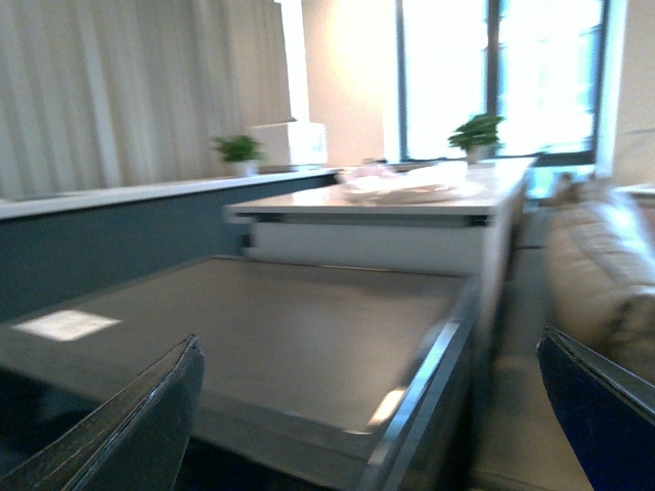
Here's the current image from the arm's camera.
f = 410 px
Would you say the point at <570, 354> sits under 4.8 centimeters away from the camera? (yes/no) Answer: No.
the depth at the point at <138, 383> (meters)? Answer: 0.080 meters.
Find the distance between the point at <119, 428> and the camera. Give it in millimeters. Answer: 68 millimeters.
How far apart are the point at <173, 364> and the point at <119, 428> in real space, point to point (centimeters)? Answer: 1.8 centimeters.
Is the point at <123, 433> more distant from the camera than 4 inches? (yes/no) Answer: No.
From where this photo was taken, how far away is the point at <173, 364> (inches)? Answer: 3.3 inches.
